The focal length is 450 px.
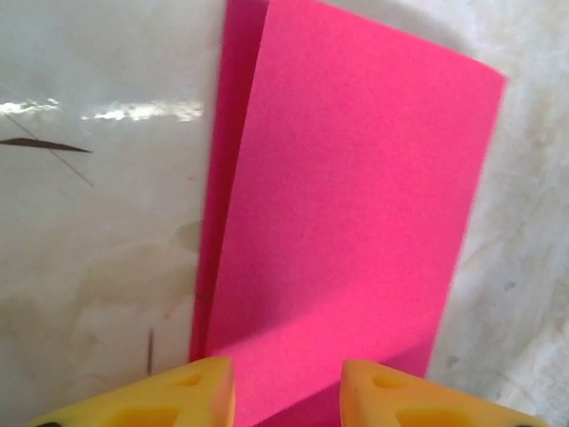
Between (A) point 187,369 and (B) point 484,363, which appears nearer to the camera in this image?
(A) point 187,369

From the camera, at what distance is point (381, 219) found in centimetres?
11.8

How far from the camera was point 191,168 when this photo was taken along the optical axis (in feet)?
0.274

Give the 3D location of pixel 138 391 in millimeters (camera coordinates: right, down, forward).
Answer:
(-25, 30, 74)

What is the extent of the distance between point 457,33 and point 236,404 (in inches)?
4.77

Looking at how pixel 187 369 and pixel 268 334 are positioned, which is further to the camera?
pixel 268 334

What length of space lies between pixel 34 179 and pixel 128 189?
0.015m

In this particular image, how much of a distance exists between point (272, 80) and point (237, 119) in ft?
0.036

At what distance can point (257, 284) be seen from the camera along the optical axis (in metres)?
0.098

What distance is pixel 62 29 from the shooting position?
0.211 ft

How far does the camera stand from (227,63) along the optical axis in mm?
84

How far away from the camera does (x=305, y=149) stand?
98mm

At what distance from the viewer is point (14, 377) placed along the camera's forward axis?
0.233 ft

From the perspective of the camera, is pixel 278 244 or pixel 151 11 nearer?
pixel 151 11

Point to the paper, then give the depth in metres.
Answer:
[349,201], 0.110 metres

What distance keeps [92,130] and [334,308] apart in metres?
0.073

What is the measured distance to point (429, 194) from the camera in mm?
130

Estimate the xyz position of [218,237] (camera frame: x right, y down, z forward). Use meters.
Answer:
(-0.014, 0.005, 0.092)
